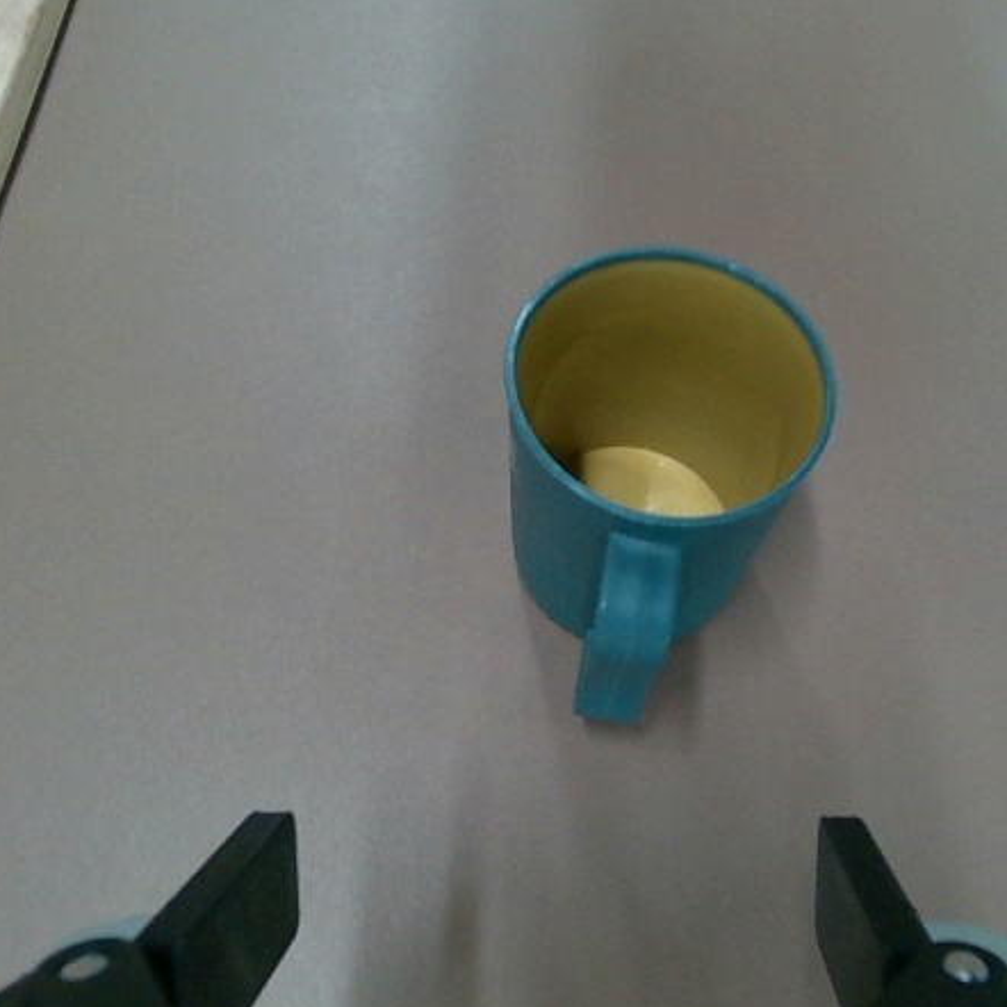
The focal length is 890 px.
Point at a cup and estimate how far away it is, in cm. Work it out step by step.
Location: (670, 386)
Edge pixels: (533, 599), (744, 268)
Apparent span = sqrt((744 - 533)^2 + (599 - 268)^2) = 393 px
Actual span: about 11.1 cm
Distance from the camera = focal length * actual span / apparent span = 890 * 11.1 / 393 = 25.1 cm
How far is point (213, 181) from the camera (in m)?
0.347
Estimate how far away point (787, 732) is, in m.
0.265
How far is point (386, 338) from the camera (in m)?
0.320
